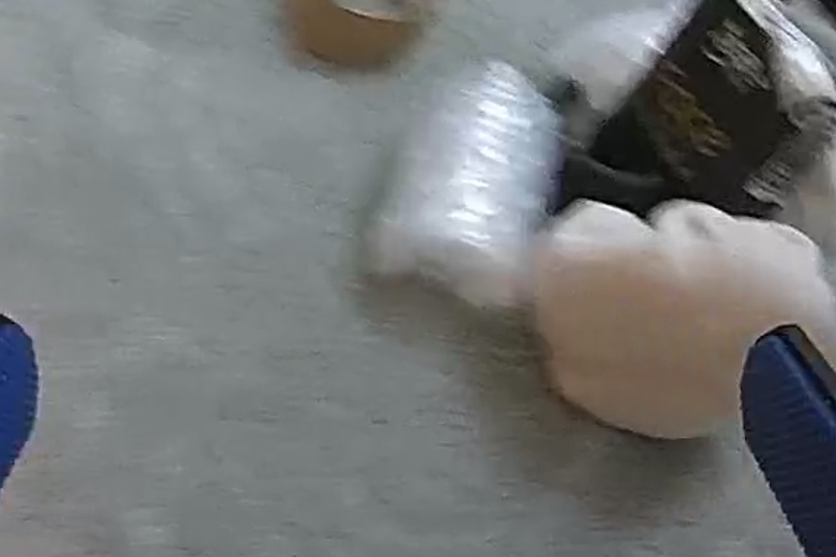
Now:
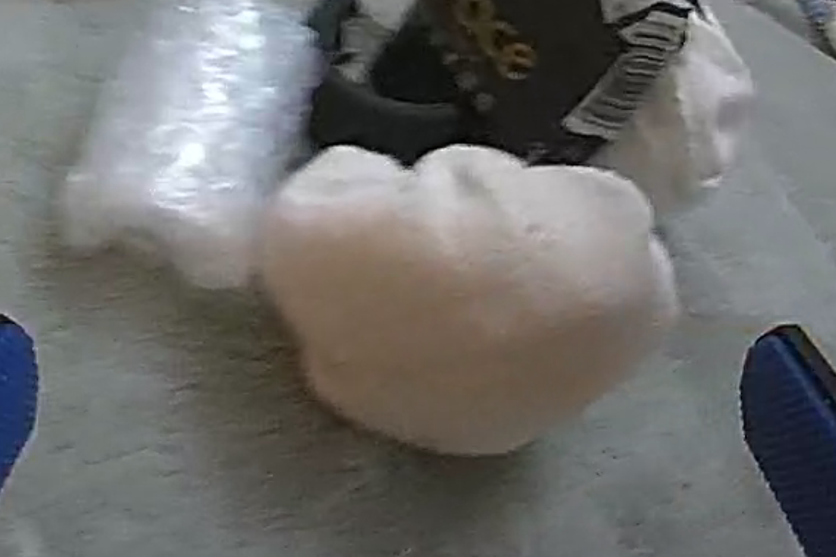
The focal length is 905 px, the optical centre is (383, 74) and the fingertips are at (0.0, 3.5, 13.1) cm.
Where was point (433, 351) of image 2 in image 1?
[661, 357]
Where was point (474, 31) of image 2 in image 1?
[676, 116]
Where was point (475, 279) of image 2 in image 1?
[703, 301]
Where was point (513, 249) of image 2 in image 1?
[731, 279]
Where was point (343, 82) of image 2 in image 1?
[576, 153]
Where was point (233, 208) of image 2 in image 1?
[514, 246]
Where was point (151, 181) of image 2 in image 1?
[452, 224]
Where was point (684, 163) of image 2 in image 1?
[833, 226]
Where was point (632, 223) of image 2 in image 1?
[809, 265]
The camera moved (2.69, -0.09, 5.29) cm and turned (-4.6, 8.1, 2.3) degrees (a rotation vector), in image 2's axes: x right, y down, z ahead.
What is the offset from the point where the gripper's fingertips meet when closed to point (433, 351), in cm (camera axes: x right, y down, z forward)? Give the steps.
Match in image 1: (661, 357)
Lens distortion: too large to triangulate
Estimated depth: about 12.9 cm
Right of the camera: about 0.7 cm
Down from the camera: about 4.1 cm
From the fingertips = (right, down, depth) - fingertips = (0.7, 4.1, 12.9) - (0.0, 3.5, 13.1) = (0.7, 0.6, -0.2) cm
Between the fingers? yes
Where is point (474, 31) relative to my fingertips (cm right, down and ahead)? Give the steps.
Match in image 1: (676, 116)
Lens distortion: too large to triangulate
Estimated depth: about 19.5 cm
Right of the camera = (x - centre x) * depth / focal length = (474 - 383) * 19.5 / 905 = 2.0 cm
Down from the camera = (y - centre y) * depth / focal length = (31 - 74) * 19.5 / 905 = -0.9 cm
From the fingertips = (right, down, depth) - fingertips = (2.0, -0.9, 19.5) - (0.0, 3.5, 13.1) = (2.0, -4.4, 6.4) cm
Between the fingers? no
